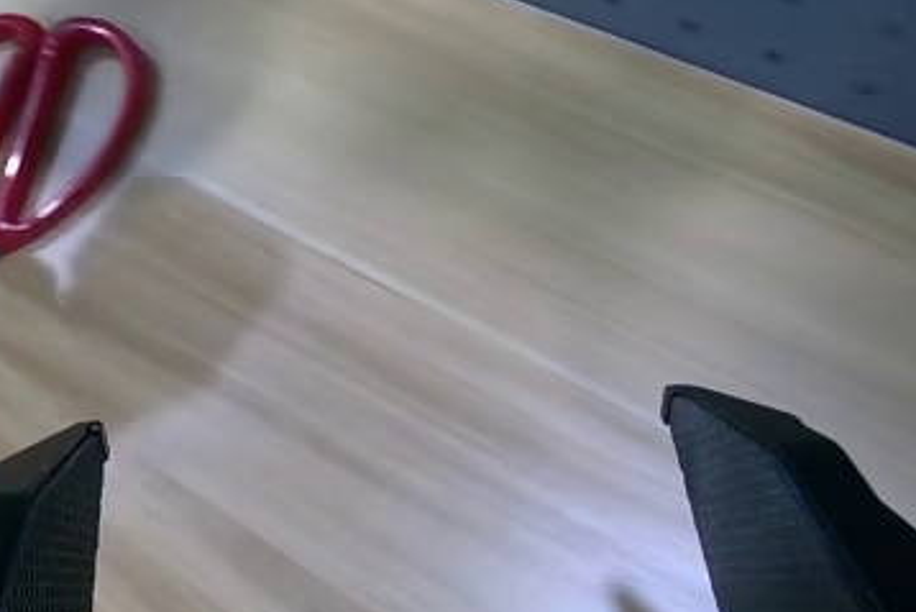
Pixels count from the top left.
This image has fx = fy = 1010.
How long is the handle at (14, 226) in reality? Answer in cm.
about 7cm
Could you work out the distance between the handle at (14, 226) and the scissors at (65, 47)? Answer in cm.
about 7cm
